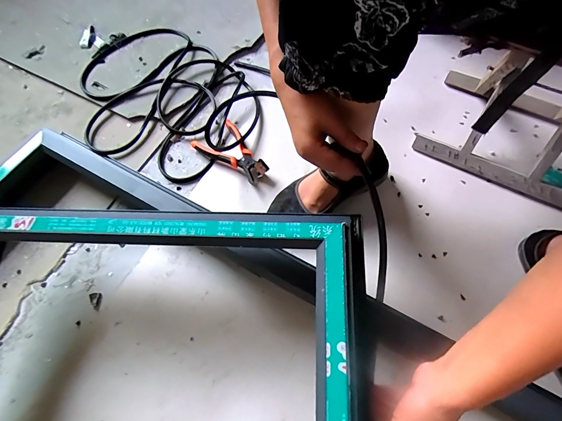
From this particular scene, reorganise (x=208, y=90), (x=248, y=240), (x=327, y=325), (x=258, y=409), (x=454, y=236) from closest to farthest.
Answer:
(x=327, y=325), (x=248, y=240), (x=258, y=409), (x=454, y=236), (x=208, y=90)

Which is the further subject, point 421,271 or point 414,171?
point 414,171

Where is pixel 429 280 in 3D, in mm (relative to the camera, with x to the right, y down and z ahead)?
(253, 119, 547)

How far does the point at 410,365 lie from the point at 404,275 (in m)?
0.198

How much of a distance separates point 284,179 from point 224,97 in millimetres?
270

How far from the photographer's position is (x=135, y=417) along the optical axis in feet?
1.523

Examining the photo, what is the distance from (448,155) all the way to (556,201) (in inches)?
7.88

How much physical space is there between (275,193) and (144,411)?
40.9cm

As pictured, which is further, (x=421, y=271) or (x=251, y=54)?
(x=251, y=54)

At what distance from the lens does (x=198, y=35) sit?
835 millimetres

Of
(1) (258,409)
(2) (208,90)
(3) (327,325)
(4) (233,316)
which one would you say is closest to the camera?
(3) (327,325)

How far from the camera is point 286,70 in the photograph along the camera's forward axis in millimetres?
358

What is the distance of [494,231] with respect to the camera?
59.0 cm

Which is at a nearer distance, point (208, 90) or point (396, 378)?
point (396, 378)

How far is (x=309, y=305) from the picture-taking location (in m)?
0.528

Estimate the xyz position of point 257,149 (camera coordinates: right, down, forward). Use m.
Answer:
(-0.048, -0.127, 0.670)

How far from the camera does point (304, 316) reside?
52.3 cm

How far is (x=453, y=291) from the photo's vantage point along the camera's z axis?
0.537m

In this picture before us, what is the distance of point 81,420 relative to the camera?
0.463 meters

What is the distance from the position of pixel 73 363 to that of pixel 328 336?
41.9 centimetres

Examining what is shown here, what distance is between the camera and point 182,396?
476mm

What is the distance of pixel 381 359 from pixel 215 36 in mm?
829

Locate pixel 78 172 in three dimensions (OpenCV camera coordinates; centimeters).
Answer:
(-44.4, -8.3, 70.1)
